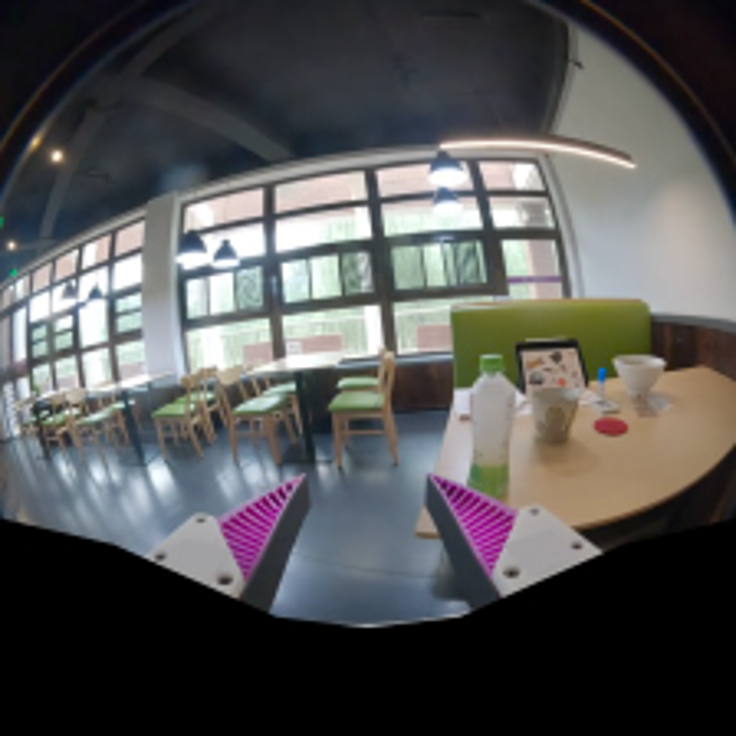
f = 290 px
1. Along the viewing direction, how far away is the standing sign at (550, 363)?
approximately 0.79 metres
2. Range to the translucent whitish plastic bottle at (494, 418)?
approximately 0.31 metres
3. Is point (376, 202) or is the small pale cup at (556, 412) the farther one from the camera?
point (376, 202)
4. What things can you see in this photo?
Bottle, cups, red disc, tables, chairs, green bench, lamps, windows
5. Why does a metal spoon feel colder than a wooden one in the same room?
Metal conducts heat away from your hand faster than wood does, so it feels colder even at the same temperature.
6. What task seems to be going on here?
A gripper seems to be approaching a table, perhaps to pick up or move one of the items on it.
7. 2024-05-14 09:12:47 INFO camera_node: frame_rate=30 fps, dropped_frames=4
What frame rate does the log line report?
30 fps
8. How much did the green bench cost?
I can't tell what the bench cost from a photo.
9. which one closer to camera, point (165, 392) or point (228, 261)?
point (228, 261)
